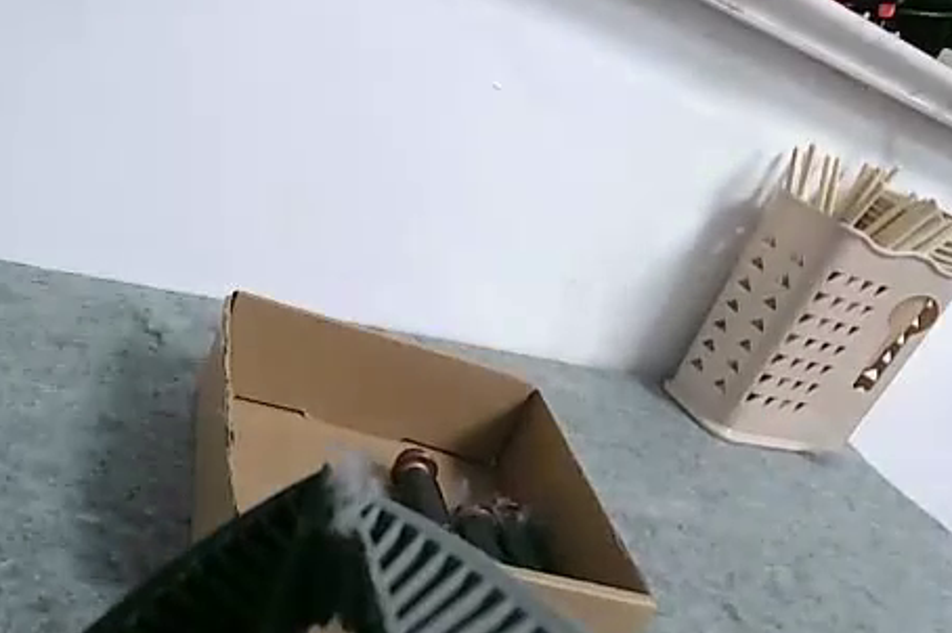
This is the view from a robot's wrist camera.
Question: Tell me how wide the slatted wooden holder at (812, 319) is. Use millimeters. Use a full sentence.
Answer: To fit around the slatted wooden holder at (812, 319), the fingers should spread 138 millimeters.

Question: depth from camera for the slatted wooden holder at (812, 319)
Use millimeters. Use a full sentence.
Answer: The slatted wooden holder at (812, 319) has a depth from the camera of 603 millimeters.

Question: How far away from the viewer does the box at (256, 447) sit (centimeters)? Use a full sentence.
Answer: The box at (256, 447) is at a depth of 40.4 centimeters.

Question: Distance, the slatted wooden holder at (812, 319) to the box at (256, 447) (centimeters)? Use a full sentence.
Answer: A string stretched from the slatted wooden holder at (812, 319) to the box at (256, 447) would measure 38.6 centimeters.

